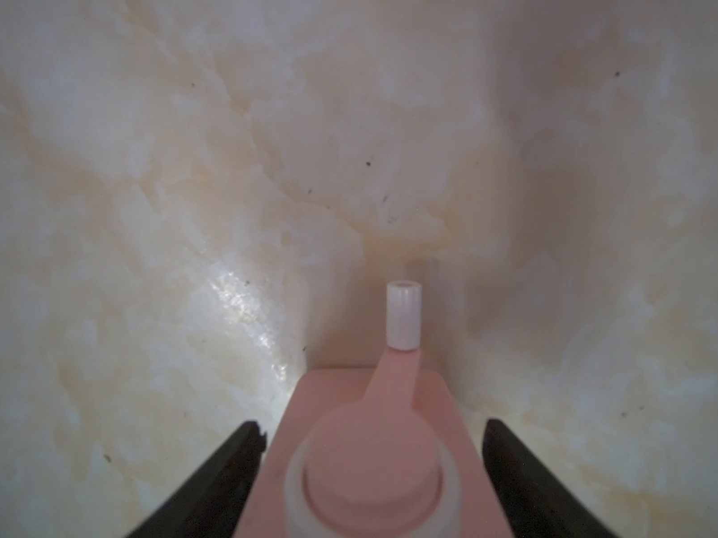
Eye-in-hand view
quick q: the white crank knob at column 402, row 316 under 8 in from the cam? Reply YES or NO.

YES

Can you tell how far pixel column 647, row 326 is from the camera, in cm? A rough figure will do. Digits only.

12

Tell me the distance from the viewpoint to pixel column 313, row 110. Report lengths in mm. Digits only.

105

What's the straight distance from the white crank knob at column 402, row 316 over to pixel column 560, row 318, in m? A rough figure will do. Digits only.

0.07

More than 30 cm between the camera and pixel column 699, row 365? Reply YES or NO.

NO

